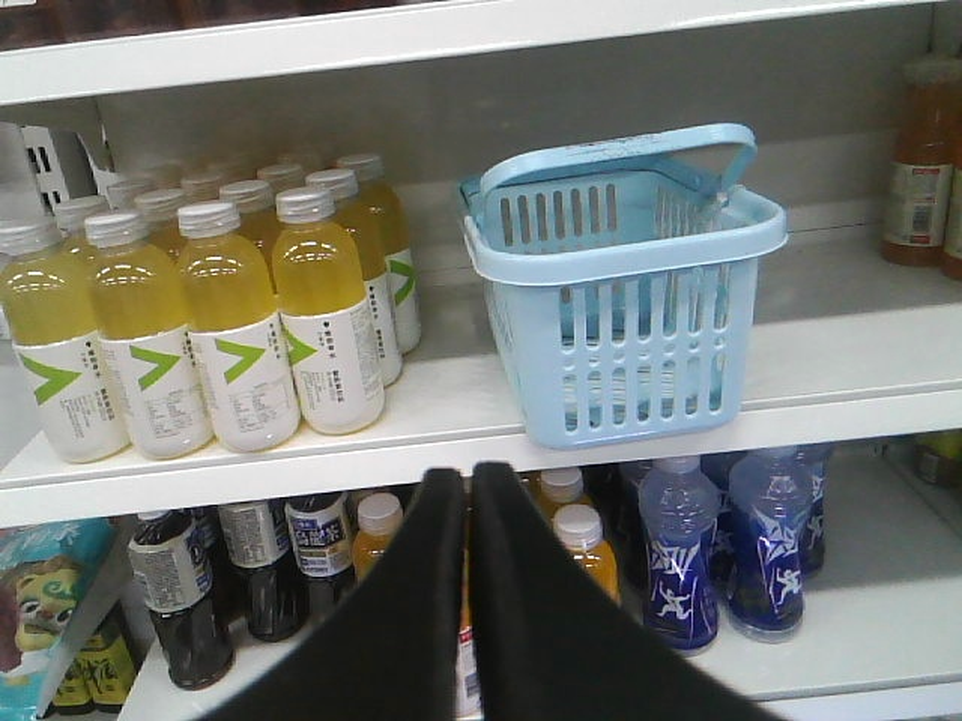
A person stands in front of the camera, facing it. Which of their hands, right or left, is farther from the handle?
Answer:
Right.
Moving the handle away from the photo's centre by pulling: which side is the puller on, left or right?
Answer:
Right.
